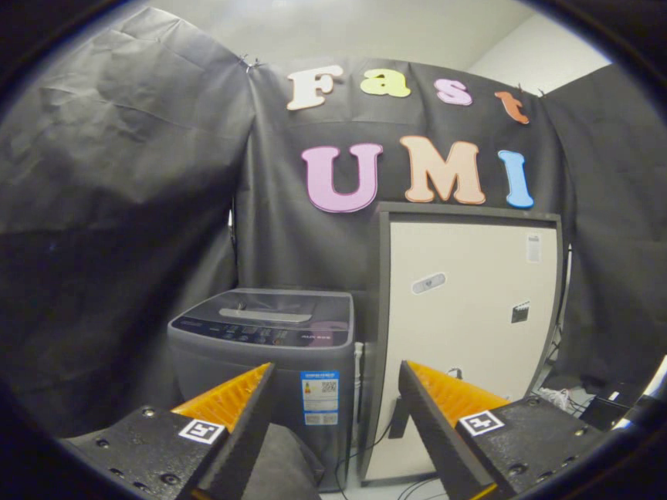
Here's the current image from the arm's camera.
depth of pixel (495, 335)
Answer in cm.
35.0

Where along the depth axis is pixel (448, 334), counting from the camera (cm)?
35.7

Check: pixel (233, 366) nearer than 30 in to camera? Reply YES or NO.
YES

